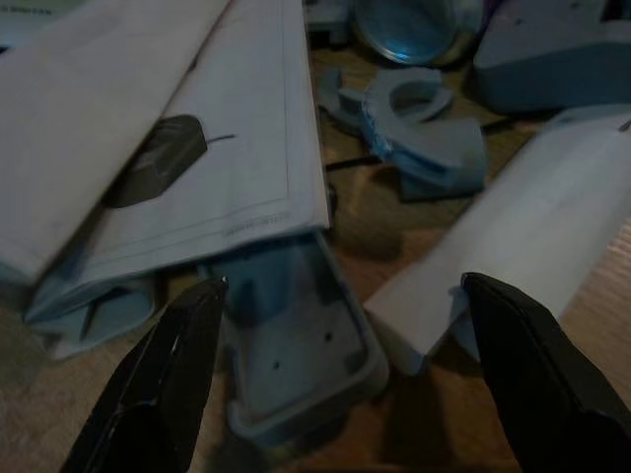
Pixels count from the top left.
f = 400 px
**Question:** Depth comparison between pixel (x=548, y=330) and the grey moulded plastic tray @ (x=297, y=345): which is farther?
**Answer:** grey moulded plastic tray @ (x=297, y=345)

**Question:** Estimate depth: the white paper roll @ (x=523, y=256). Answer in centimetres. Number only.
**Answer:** 11.8

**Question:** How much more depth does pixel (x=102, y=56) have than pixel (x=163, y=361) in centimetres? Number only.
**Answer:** 9.6

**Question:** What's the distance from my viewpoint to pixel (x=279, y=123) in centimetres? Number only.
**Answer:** 14.9

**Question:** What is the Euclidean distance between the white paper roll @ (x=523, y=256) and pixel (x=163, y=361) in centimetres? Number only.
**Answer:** 10.1

